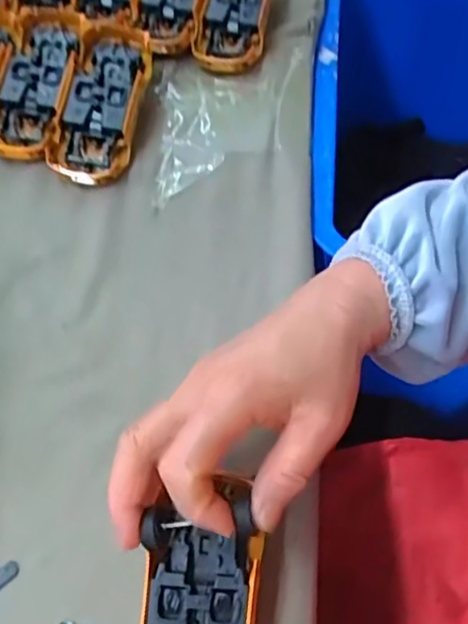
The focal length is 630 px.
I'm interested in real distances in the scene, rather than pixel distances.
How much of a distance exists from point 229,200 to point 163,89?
12.4 cm

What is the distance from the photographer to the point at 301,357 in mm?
272

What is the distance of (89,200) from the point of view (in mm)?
466

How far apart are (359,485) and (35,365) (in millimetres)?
263

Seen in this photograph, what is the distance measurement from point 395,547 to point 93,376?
0.269 meters

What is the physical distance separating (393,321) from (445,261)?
38 millimetres

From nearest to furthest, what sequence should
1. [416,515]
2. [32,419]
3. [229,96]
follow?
[32,419] < [416,515] < [229,96]

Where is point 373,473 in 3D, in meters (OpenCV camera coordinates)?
(0.112, 0.129, 0.487)

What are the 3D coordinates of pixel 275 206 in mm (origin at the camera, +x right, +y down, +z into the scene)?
(31, -75, 463)

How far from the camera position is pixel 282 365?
0.269 metres

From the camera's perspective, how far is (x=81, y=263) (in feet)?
1.425

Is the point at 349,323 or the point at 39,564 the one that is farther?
the point at 39,564

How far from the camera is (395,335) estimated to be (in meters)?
0.307

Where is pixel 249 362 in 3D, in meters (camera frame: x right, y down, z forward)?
(0.007, 0.022, 0.270)

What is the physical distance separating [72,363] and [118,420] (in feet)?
0.165

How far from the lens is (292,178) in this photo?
0.475m

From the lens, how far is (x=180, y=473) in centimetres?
25.6

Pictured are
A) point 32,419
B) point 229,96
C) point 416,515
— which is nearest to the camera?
point 32,419

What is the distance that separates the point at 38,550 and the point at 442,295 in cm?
24.2

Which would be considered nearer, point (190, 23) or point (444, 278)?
point (444, 278)

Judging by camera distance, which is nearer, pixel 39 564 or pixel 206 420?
pixel 206 420

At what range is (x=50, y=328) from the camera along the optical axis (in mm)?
406

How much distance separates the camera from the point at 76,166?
48.6 cm
